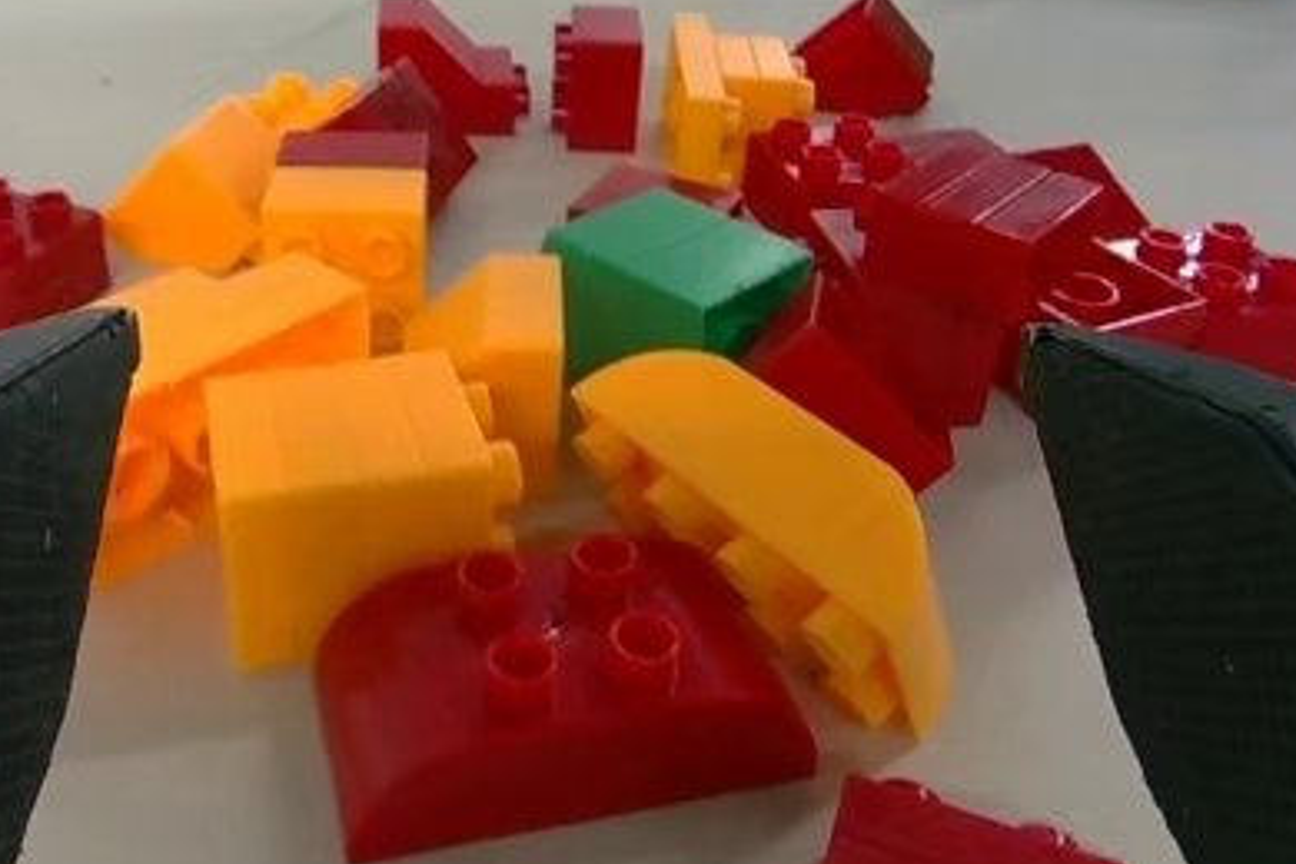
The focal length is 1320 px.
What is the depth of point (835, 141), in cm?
27.5
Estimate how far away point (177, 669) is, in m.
0.175
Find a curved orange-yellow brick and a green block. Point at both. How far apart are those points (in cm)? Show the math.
Curved orange-yellow brick: pixel (772, 516), depth ≈ 16.3 cm
Green block: pixel (676, 280), depth ≈ 21.2 cm
Offset across the image ≈ 3.0 cm
Depth offset = 21.2 − 16.3 = 4.9 cm
Total distance = √(offset across the image² + depth offset²) = √(3.0² + 4.9²) = 5.7 cm
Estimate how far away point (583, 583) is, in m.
0.159
